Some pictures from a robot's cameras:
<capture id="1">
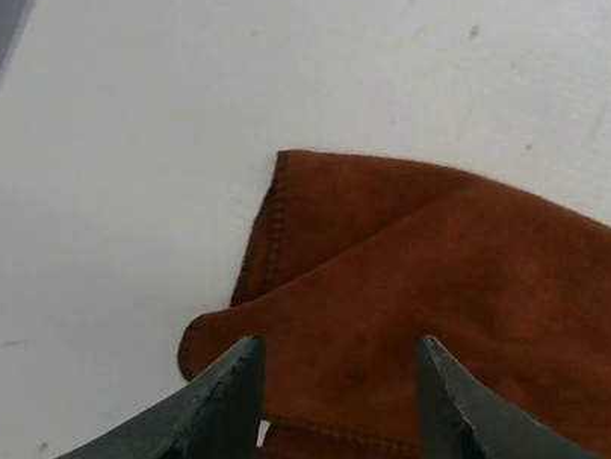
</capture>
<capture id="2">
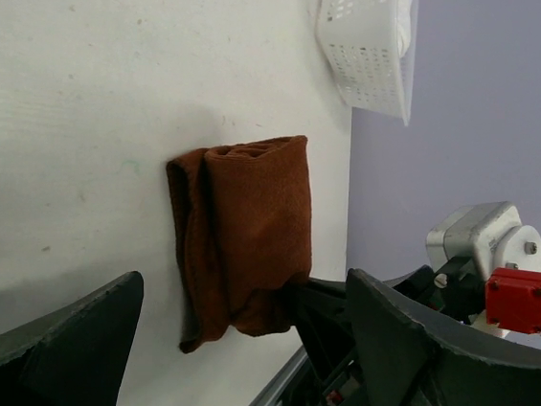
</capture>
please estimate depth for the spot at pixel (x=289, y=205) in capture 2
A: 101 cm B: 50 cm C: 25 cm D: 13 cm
C
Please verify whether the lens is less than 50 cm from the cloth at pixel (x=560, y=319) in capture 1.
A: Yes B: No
A
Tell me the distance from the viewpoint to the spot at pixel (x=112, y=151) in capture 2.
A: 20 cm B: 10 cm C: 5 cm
A
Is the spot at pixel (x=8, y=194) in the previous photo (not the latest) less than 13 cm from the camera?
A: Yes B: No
B
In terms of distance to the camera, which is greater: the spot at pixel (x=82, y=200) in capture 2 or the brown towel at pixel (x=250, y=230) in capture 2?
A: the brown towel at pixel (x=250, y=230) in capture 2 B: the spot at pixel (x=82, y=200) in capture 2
A
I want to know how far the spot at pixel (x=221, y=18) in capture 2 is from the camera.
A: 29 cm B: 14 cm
A
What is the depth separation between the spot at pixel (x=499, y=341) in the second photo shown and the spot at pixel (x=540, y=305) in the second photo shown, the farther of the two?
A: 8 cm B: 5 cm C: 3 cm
B
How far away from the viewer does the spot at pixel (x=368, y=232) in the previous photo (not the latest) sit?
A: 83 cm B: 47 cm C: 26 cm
C
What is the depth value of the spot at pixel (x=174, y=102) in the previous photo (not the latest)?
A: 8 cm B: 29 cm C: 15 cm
B
